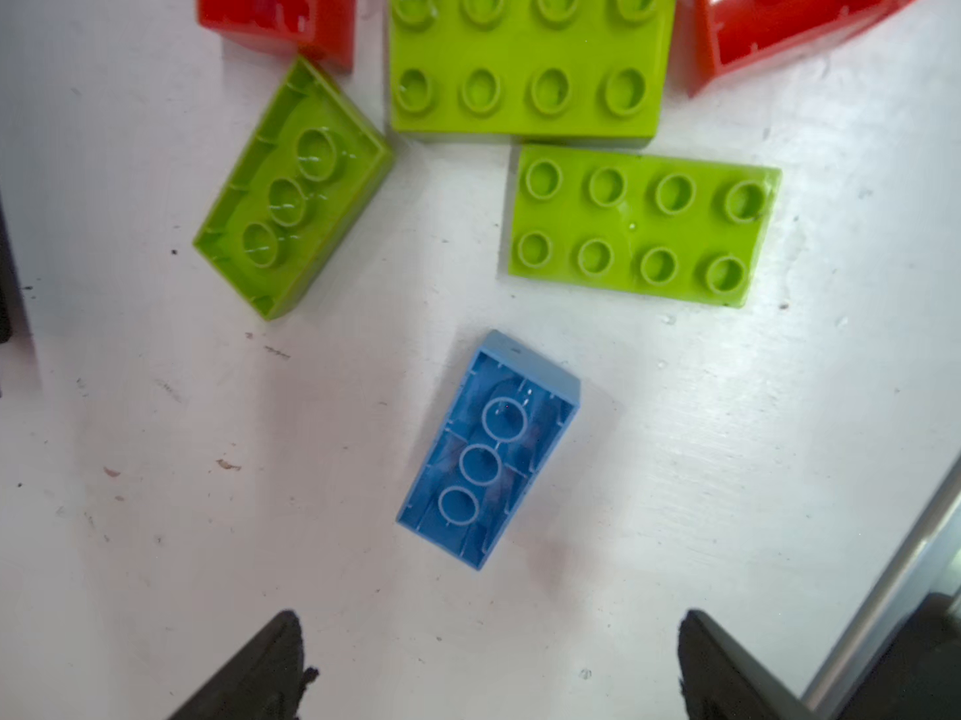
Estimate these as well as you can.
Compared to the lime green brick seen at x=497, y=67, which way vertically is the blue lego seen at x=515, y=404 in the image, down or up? Down.
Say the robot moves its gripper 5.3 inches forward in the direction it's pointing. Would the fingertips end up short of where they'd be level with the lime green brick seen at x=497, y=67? Nope.
